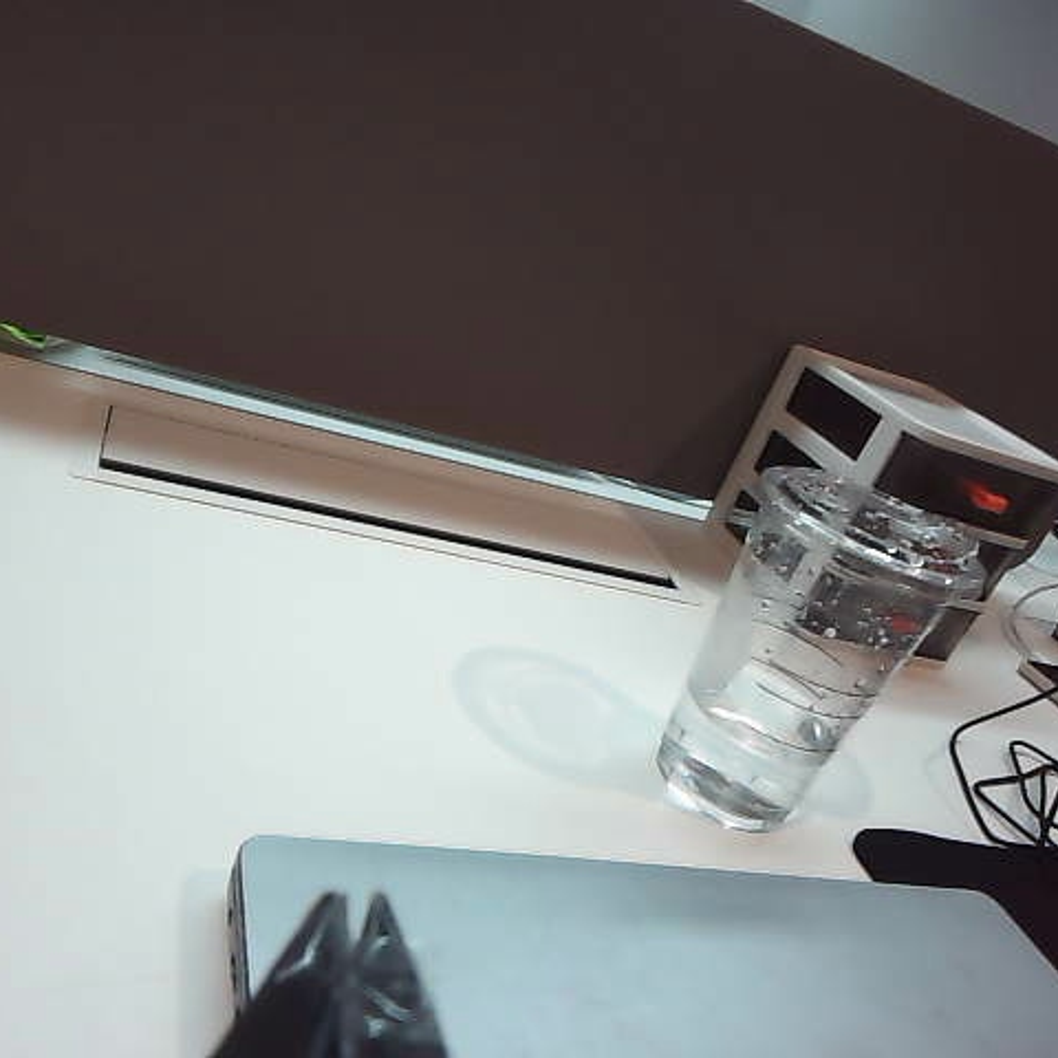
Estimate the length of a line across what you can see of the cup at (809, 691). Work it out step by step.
Actual size ≈ 15.7 cm
Endpoints: (756, 830), (885, 494)
Size in pixels = √((885 − 756)² + (830 − 494)²) = 360 px
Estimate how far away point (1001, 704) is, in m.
0.682
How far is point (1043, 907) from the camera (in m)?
0.462
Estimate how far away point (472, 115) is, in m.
0.610
